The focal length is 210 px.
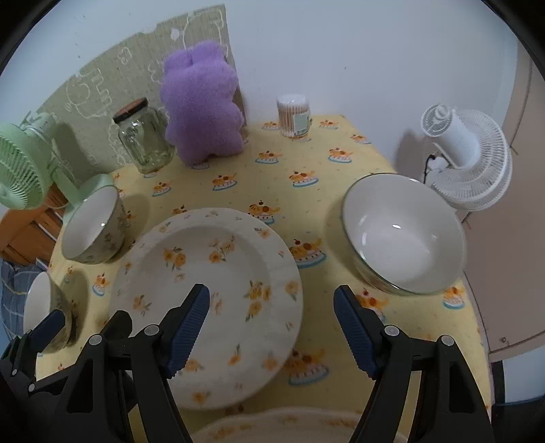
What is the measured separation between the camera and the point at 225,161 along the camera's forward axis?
0.33 metres

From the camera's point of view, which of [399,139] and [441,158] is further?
[399,139]

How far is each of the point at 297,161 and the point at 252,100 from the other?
0.616 ft

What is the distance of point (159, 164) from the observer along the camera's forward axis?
1.147 ft

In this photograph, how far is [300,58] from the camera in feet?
0.99

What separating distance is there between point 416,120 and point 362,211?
1.723 feet

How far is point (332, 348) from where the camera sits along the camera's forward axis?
16.4 cm

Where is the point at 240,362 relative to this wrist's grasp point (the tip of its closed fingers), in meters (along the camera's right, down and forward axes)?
(-0.025, 0.065, 0.013)

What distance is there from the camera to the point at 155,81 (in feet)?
0.92

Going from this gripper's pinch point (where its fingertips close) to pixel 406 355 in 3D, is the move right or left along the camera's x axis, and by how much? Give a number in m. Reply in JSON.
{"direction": "right", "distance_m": 0.049}

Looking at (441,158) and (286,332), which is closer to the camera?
(286,332)

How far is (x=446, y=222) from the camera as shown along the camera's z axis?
153 mm

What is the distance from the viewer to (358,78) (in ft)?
1.12

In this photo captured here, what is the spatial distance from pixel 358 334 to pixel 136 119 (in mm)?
404

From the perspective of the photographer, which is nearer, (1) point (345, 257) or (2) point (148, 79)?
(1) point (345, 257)

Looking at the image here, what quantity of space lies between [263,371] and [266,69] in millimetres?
458

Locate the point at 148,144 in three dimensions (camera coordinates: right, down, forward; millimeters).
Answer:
(-221, -159, 306)

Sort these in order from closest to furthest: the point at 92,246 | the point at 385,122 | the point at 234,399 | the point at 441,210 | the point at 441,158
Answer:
the point at 234,399, the point at 441,210, the point at 92,246, the point at 441,158, the point at 385,122

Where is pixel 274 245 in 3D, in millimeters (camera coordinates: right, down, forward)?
(3, 11, 196)

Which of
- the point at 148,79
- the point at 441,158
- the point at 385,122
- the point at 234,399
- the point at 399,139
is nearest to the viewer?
the point at 234,399

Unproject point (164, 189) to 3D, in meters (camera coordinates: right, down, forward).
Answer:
(-0.179, -0.074, 0.316)

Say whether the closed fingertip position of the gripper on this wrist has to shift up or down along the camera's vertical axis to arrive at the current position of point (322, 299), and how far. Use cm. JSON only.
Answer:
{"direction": "down", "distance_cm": 2.7}

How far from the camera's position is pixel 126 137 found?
0.28 metres

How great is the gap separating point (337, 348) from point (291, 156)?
0.28 metres

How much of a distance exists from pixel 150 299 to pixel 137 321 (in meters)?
0.03

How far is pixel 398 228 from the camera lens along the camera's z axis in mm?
193

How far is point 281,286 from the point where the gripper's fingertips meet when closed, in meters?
0.04
